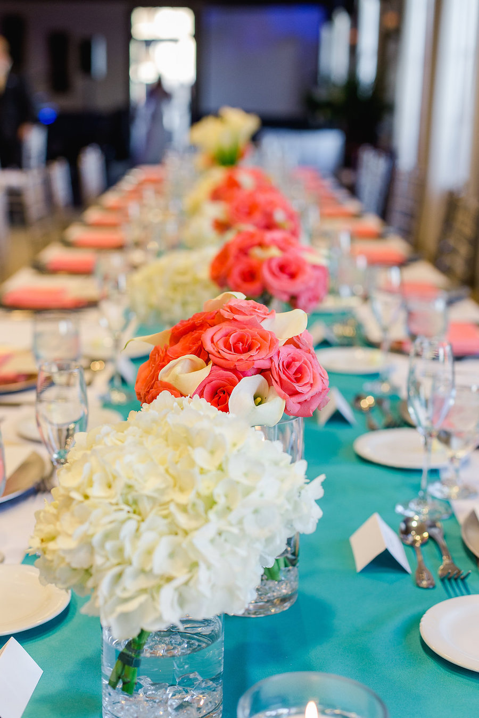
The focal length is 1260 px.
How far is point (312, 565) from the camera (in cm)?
137.4
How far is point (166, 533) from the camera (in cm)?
101.9
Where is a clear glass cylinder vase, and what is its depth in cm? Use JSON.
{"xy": [287, 562], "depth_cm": 127.2}
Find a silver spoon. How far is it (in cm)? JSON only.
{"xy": [415, 540], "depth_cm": 142.4}
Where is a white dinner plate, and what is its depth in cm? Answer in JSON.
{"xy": [94, 422], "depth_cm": 173.3}
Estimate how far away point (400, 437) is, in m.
1.729
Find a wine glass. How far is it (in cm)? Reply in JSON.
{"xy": [429, 412], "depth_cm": 148.9}
